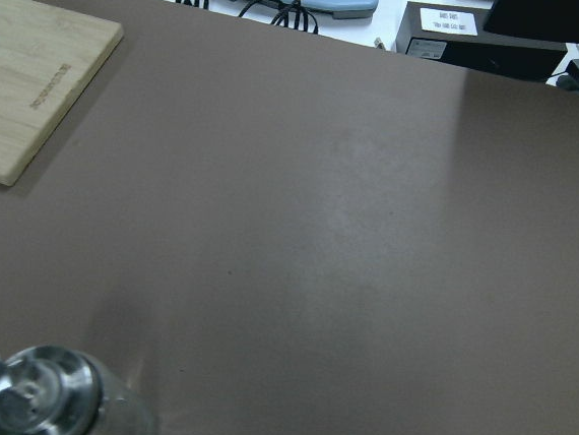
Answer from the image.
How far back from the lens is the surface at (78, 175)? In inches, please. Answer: 18.8 inches.
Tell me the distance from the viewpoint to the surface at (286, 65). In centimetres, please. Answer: 57.1 centimetres.
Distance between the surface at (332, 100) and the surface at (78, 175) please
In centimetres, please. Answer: 28.9 centimetres.
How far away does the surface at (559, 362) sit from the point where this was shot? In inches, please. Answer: 16.2 inches.
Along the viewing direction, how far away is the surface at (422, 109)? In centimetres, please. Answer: 55.0 centimetres.
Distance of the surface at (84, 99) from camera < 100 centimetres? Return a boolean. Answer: True
